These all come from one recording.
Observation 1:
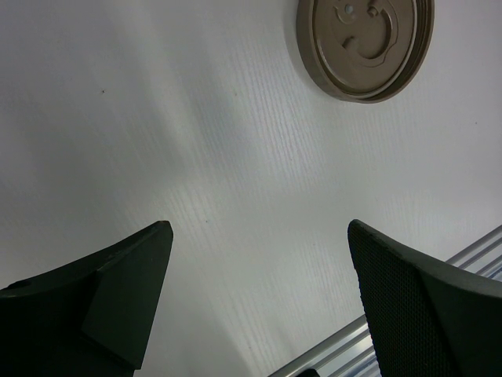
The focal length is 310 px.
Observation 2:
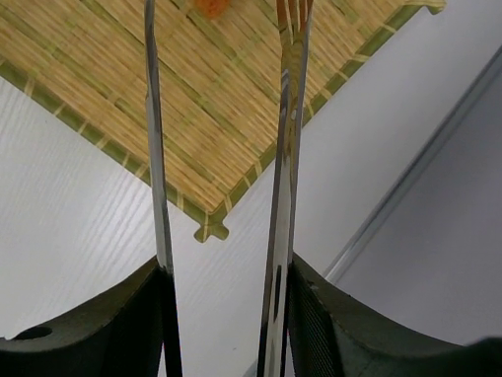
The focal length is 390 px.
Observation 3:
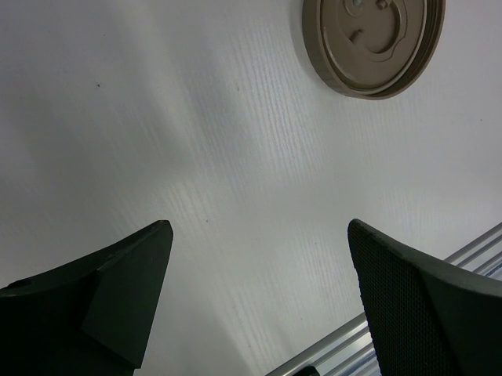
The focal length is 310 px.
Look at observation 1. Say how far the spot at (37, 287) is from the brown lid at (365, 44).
Roughly 258 millimeters.
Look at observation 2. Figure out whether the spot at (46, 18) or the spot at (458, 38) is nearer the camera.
the spot at (46, 18)
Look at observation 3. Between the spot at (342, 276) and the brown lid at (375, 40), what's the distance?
Looks like 214 millimeters.
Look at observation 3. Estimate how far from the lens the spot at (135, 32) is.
Around 173 millimeters.
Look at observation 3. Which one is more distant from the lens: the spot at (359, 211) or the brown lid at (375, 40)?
The spot at (359, 211) is more distant.
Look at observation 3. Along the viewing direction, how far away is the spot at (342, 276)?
It's roughly 305 millimeters from the lens.
